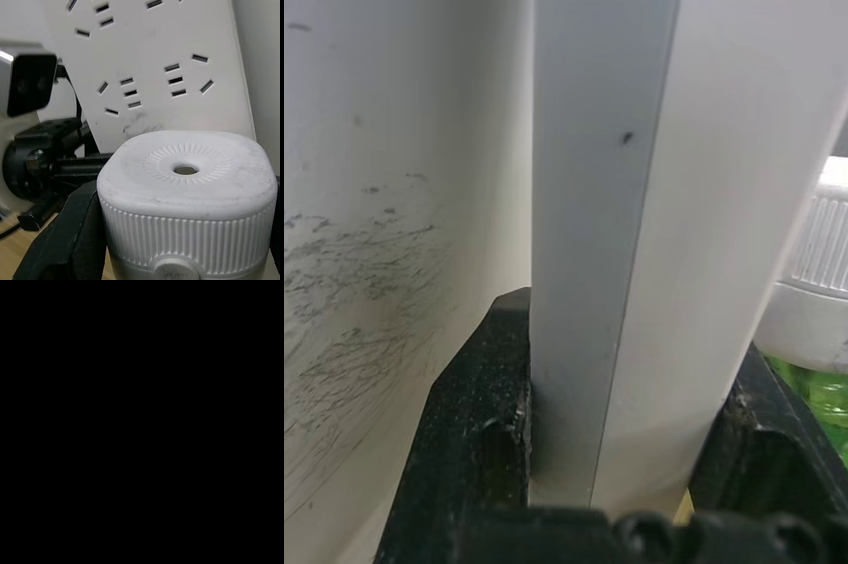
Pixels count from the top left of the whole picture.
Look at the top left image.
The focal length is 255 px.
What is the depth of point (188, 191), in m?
0.071
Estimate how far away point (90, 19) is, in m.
0.112
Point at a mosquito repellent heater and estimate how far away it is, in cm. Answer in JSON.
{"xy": [185, 208], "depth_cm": 6.6}
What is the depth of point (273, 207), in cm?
7.2
